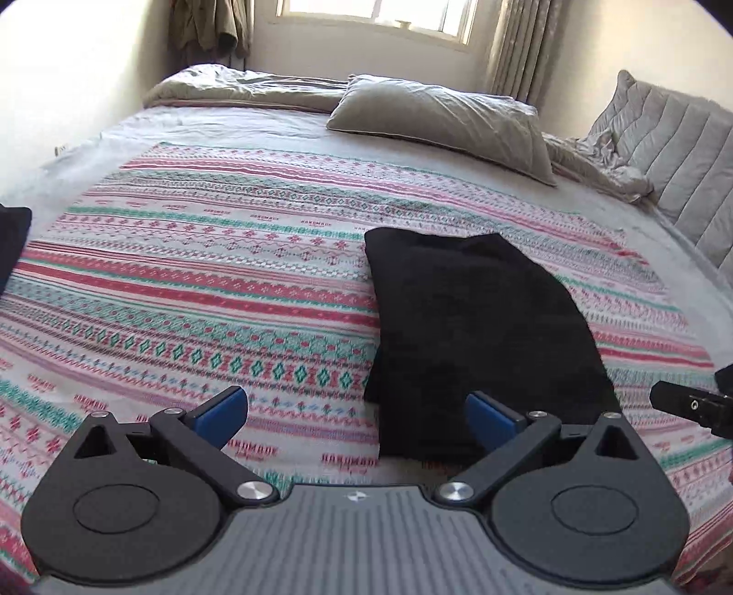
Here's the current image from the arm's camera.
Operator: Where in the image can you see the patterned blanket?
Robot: (183, 293)
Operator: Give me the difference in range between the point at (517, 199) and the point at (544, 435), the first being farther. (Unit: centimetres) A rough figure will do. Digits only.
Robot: 57
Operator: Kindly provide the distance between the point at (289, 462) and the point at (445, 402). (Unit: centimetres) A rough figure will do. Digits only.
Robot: 11
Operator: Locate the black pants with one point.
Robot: (477, 321)
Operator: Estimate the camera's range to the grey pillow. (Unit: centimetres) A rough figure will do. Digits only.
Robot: 76
